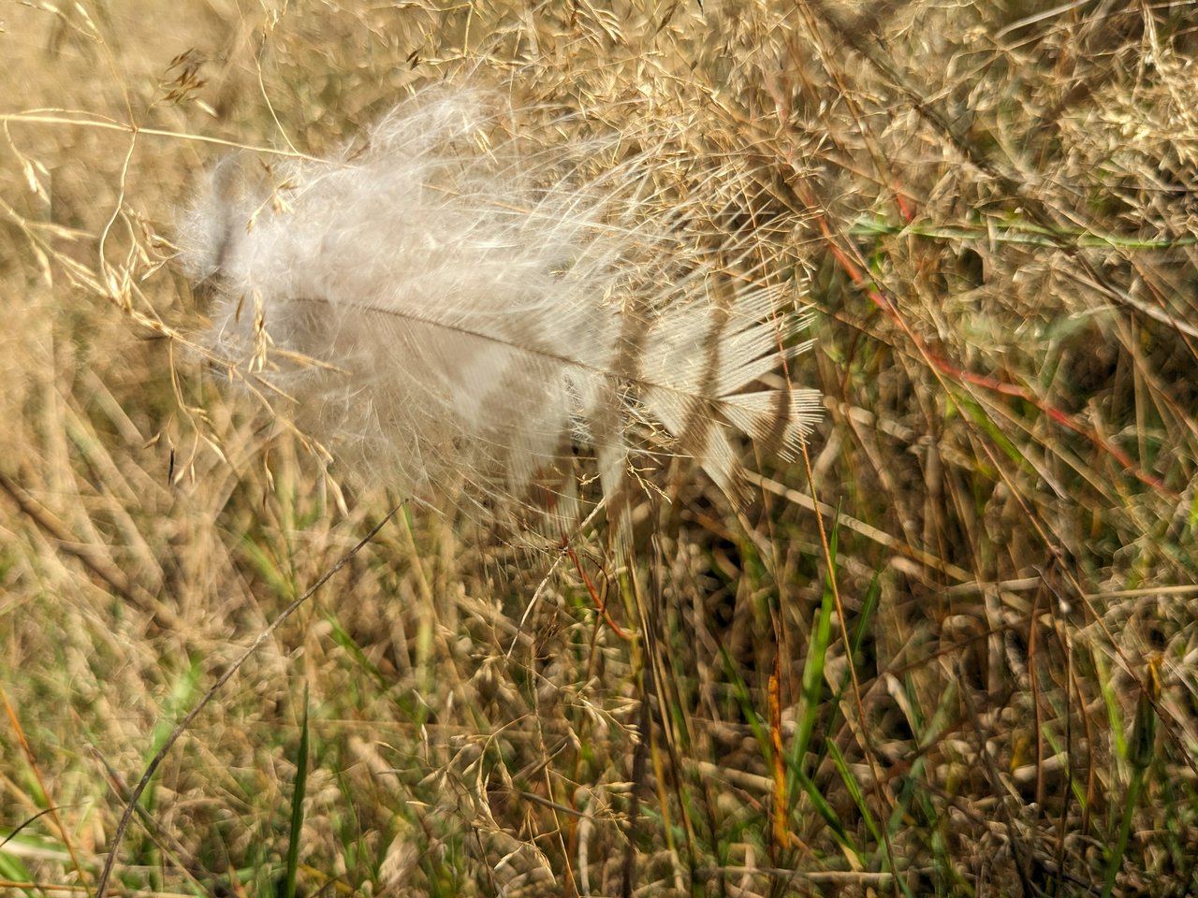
Are the camera and point (887, 230) less than 0.3 m apart? Reply YES or NO.
Answer: YES
Estimate how far the fluffy feather @ (492, 308) lies from point (113, 364) in the physical scene. Round it. Tell me briefly.
Answer: 0.07 m
the depth at the fluffy feather @ (492, 308)? Round it. Answer in a sentence.
Answer: The camera is 0.12 m from the fluffy feather @ (492, 308).
